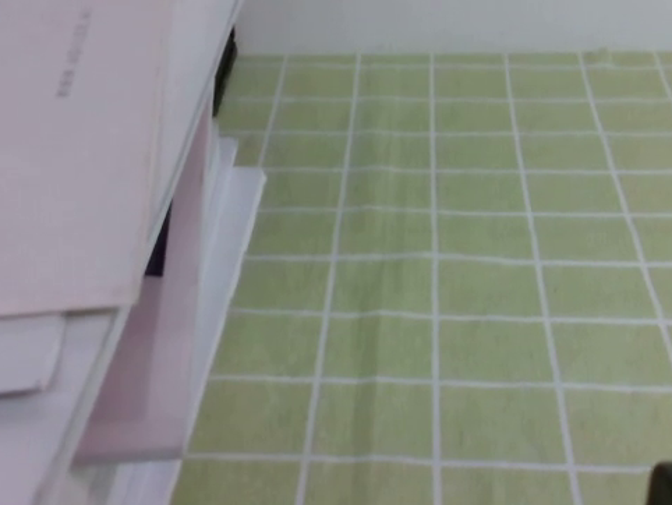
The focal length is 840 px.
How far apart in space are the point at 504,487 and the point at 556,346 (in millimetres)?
70

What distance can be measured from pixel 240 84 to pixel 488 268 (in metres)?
0.214

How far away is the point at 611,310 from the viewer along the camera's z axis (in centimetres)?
33.7

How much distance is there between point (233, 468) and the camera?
290mm

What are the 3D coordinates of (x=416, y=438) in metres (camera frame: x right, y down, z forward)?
(0.028, 0.066, 0.294)

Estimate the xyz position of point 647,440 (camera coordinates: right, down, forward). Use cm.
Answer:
(10.8, 6.5, 28.8)

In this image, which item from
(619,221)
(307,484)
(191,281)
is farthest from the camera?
(619,221)

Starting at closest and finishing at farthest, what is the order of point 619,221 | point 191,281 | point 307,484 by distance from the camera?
point 191,281 → point 307,484 → point 619,221

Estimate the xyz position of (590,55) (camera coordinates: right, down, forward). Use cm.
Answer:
(15.1, -11.7, 50.3)

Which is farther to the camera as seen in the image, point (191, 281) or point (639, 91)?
point (639, 91)

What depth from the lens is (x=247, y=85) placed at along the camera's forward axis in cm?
50.0

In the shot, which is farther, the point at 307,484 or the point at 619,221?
the point at 619,221

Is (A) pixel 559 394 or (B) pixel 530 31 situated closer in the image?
(A) pixel 559 394

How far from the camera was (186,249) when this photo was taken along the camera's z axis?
0.195 m

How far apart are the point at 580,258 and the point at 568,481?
0.383ft

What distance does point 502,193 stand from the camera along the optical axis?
403 mm

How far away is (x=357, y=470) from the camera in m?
0.286

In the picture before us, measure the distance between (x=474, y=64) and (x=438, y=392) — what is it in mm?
257

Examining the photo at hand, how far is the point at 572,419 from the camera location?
0.974 feet

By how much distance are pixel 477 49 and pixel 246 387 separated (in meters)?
0.291

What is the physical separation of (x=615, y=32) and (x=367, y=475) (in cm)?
33.8

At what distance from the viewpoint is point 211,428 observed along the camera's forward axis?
303mm

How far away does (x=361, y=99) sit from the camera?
18.91 inches
